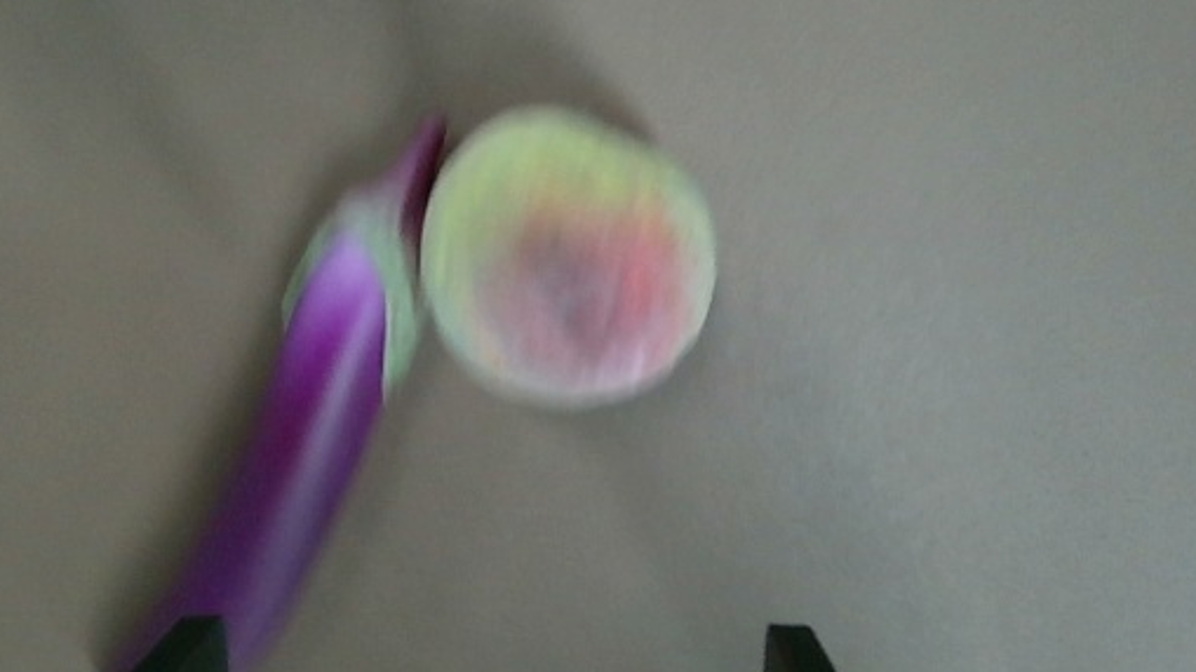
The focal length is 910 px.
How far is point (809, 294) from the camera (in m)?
0.281
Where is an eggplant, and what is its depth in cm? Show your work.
Location: (297, 445)
Edges: (264, 393), (367, 440)
Span in the image = √((367 - 264)² + (440 - 393)²) = 113 px
Actual span ≈ 3.3 cm
Distance = focal length × actual span / span in the image = 910 × 3.3 / 113 = 26.6 cm
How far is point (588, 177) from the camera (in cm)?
21.1
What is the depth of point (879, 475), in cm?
30.2
